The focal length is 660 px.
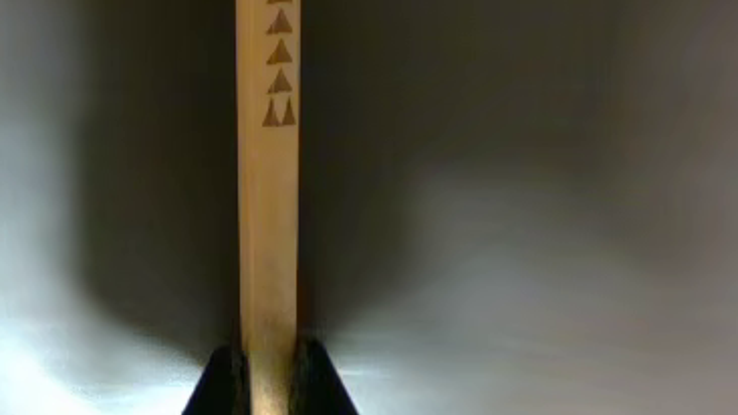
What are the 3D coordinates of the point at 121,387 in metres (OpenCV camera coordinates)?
(-0.038, 0.028, 0.098)

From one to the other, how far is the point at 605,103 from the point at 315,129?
0.130 ft

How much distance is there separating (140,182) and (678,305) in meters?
0.082

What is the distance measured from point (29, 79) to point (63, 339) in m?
0.039

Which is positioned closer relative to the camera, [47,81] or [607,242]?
[47,81]

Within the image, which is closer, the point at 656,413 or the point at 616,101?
the point at 616,101

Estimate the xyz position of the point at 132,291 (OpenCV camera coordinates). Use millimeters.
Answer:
(-35, 12, 93)

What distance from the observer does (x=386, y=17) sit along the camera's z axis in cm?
8.6

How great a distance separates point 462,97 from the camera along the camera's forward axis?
9.1cm

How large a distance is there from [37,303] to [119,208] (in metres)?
0.020

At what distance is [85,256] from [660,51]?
84 millimetres

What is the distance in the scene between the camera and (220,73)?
0.275 ft

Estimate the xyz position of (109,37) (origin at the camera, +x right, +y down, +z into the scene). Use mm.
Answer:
(-34, -22, 80)

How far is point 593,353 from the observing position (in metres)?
0.110

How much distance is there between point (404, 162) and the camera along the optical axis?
0.305 ft

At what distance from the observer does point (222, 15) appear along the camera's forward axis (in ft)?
0.267

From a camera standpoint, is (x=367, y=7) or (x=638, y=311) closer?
(x=367, y=7)

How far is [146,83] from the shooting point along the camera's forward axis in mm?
83

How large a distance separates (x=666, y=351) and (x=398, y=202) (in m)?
0.050

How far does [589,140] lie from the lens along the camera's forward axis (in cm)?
9.6

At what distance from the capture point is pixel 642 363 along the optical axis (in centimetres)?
11.2
